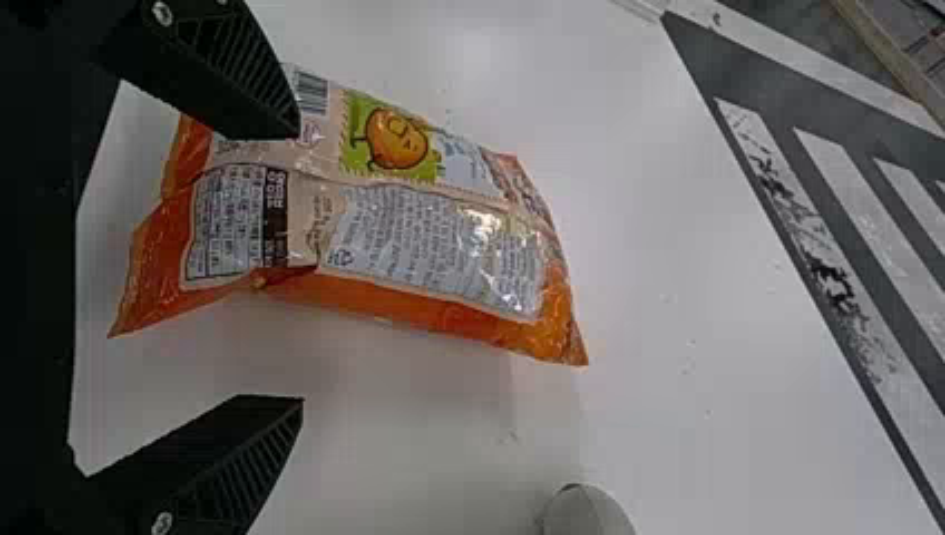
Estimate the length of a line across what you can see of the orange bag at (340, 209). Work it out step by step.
True size: about 19.9 cm
Edges: (163, 199), (552, 223)
Size in pixels = sqrt((552 - 163)^2 + (223 - 199)^2) = 390 px
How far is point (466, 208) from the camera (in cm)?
25.4
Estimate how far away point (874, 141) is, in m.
3.670
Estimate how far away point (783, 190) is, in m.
2.470
